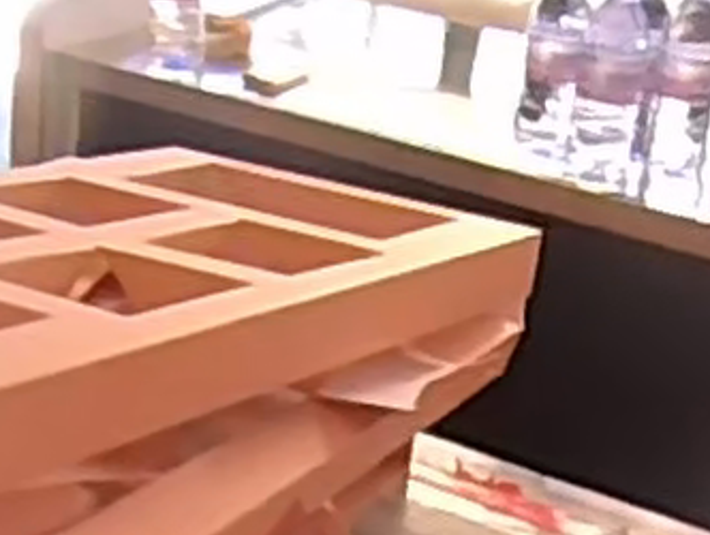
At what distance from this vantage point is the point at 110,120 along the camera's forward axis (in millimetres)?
1615

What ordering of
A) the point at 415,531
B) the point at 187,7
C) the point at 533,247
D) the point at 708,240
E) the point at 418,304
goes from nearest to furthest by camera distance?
the point at 418,304 → the point at 533,247 → the point at 415,531 → the point at 708,240 → the point at 187,7

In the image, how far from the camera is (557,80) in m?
1.36

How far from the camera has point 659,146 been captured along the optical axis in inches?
53.88

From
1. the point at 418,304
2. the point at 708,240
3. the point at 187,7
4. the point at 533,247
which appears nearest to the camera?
the point at 418,304

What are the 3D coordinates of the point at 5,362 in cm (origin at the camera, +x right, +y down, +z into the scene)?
(-11.8, 3.2, 52.2)

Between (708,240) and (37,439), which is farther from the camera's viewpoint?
(708,240)

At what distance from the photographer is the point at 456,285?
0.81m

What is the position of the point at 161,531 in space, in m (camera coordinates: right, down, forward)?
(-0.073, 0.099, 0.584)

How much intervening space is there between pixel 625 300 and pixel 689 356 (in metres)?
0.07

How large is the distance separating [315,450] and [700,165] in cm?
79.7

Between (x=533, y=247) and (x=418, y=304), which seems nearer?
(x=418, y=304)

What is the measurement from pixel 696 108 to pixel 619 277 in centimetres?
16.7

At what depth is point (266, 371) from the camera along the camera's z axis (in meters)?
0.67

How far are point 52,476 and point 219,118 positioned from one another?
1092mm

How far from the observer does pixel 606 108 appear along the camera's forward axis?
134.0cm

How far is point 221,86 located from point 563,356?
48.9 cm

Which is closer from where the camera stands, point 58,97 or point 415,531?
point 415,531

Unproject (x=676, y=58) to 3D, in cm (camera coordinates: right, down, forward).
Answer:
(28.8, -18.6, 135.7)

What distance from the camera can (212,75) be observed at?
5.271 ft

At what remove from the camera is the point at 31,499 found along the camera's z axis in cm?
53.4

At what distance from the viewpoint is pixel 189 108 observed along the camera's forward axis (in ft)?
5.27

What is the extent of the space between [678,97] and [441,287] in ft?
2.10
